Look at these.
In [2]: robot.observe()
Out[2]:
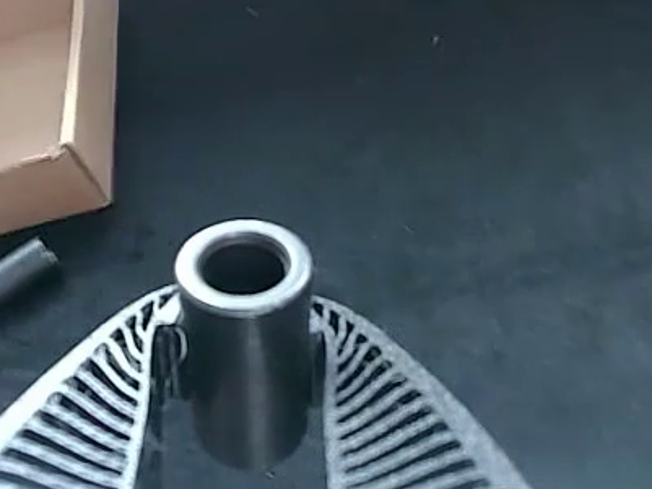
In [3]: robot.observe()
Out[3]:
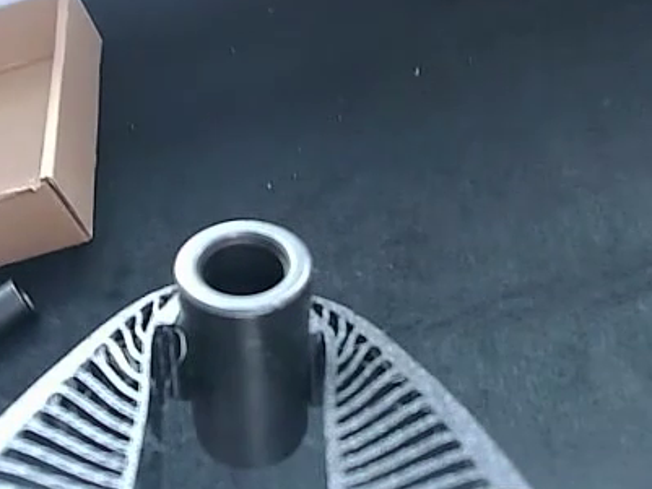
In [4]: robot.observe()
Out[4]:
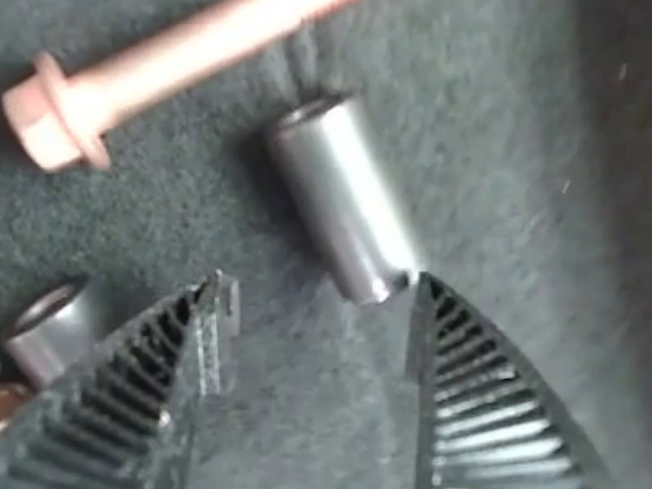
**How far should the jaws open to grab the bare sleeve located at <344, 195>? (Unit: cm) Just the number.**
1.7

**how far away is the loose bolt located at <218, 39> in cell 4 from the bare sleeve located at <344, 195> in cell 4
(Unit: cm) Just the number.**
3.2

